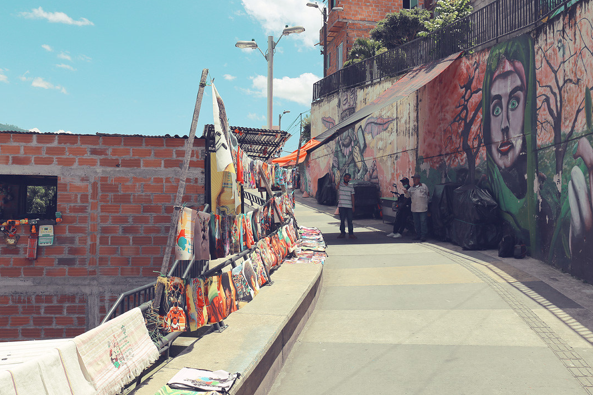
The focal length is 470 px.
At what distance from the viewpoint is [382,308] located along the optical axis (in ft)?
20.7

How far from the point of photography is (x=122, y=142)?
6082 millimetres

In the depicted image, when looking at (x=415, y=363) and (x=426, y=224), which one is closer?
(x=415, y=363)

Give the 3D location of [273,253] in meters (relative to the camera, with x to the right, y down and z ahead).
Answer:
(-0.34, 0.82, 6.76)

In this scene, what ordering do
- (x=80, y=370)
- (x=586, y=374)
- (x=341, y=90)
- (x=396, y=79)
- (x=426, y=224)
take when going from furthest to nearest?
(x=341, y=90) > (x=396, y=79) > (x=426, y=224) > (x=586, y=374) > (x=80, y=370)

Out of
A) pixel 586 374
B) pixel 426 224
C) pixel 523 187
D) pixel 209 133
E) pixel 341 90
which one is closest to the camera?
pixel 586 374

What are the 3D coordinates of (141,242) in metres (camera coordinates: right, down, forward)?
(-2.01, 0.59, 6.09)

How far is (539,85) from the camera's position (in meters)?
8.70

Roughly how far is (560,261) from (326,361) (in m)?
5.23

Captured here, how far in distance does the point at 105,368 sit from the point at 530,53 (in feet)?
30.7

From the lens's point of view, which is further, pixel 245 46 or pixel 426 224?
pixel 245 46

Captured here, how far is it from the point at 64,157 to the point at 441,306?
5.35 metres

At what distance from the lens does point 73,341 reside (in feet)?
8.55

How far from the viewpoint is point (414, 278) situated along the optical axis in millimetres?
7834

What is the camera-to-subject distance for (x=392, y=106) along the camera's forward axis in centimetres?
1718

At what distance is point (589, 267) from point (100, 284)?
22.8 ft

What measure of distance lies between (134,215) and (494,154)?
7.87m

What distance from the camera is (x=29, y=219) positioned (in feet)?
21.2

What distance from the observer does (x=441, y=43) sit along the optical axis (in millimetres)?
14189

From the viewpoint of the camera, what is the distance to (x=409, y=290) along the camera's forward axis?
7108mm

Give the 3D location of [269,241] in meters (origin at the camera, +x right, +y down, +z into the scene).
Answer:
(-0.38, 0.63, 6.79)

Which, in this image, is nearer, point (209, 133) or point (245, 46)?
point (209, 133)

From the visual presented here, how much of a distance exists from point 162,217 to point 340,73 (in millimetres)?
18652
